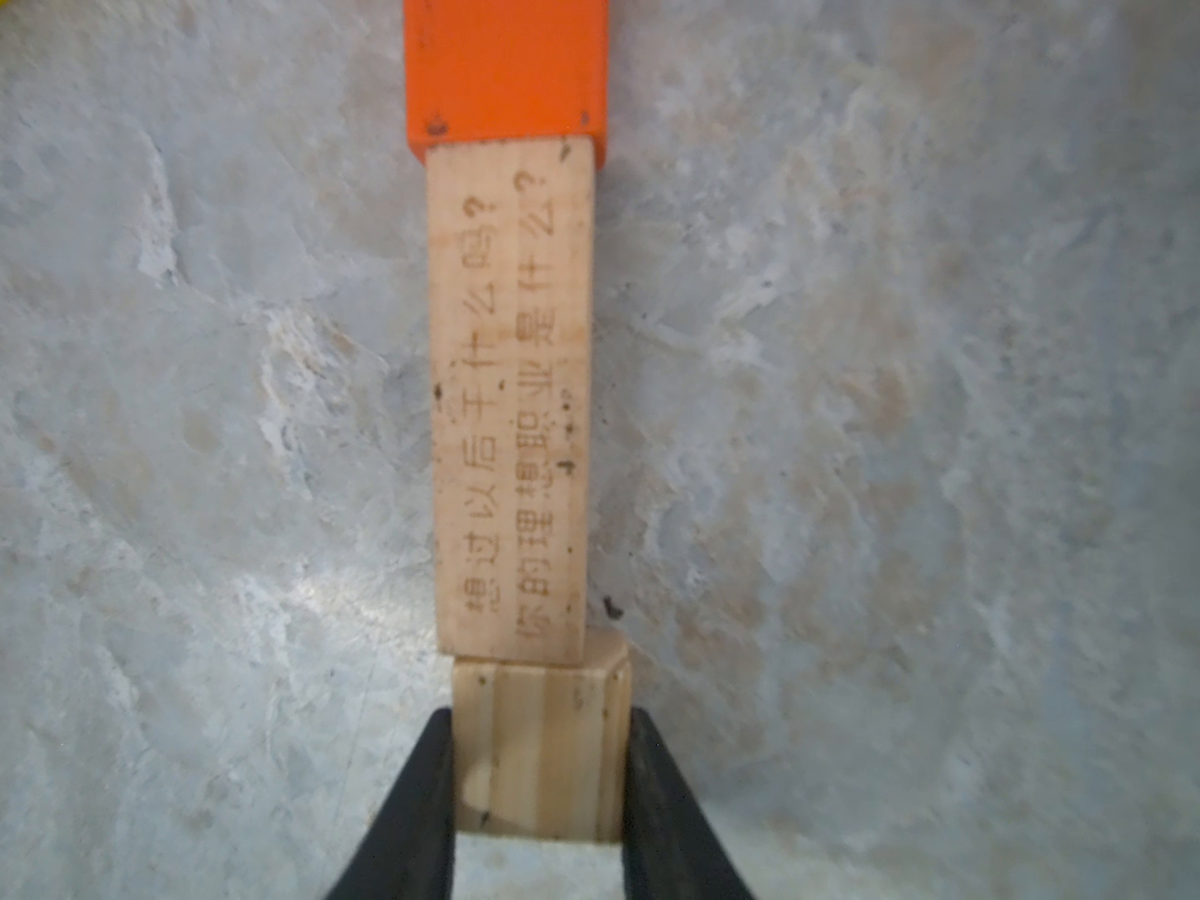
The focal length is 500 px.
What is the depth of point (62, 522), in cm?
10.9
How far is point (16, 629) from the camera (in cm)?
11.5
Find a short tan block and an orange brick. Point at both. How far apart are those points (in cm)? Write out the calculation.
Short tan block: pixel (542, 749), depth ≈ 8.4 cm
Orange brick: pixel (503, 70), depth ≈ 7.2 cm
Gap in the image plane ≈ 9.7 cm
Depth gap = 8.4 − 7.2 = 1.2 cm
Distance = √(gap in the image plane² + depth gap²) = √(9.7² + 1.2²) = 9.8 cm
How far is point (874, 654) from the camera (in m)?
0.091
